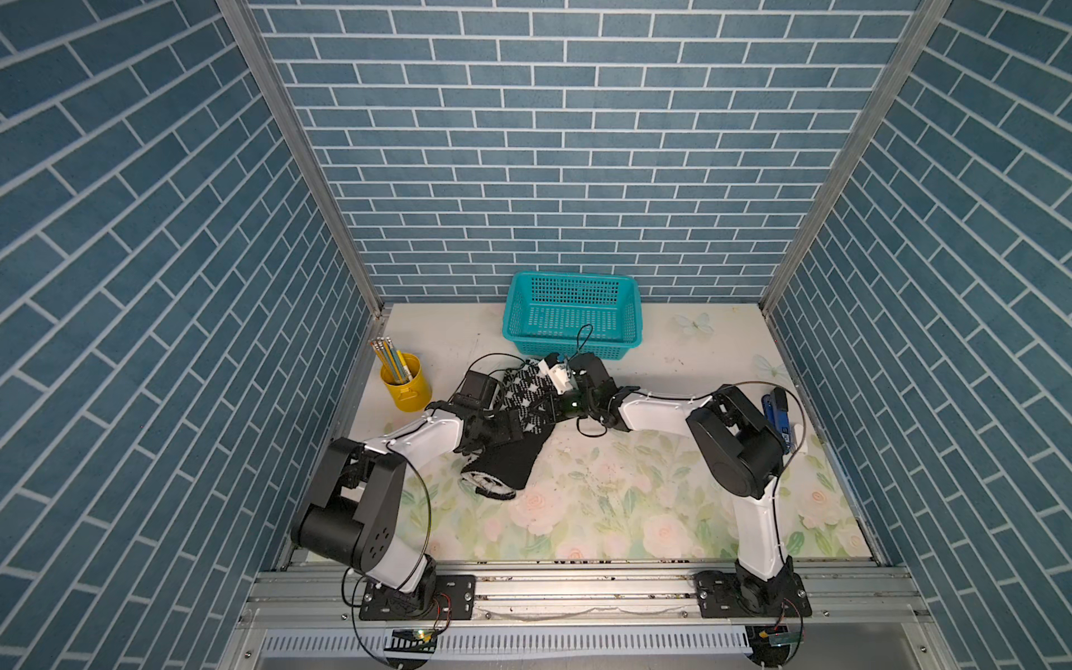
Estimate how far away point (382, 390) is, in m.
0.953
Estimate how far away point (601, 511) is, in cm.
85.5
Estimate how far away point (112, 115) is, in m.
0.524
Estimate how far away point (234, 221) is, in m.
0.718
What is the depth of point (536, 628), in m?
0.727
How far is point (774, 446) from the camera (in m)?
0.557
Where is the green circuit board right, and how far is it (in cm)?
(777, 639), 71.7 cm
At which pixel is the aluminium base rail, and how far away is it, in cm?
(511, 595), 76.6 cm
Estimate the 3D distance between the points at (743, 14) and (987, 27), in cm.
35.8
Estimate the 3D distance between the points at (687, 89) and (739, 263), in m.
0.511
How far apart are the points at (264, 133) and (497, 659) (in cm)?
106.3
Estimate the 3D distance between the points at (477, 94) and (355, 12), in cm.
23.4
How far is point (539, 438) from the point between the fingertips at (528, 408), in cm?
7.0
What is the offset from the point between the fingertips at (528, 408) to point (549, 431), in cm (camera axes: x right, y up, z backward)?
4.8, -5.2, 0.2
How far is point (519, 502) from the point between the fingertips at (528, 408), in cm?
19.9
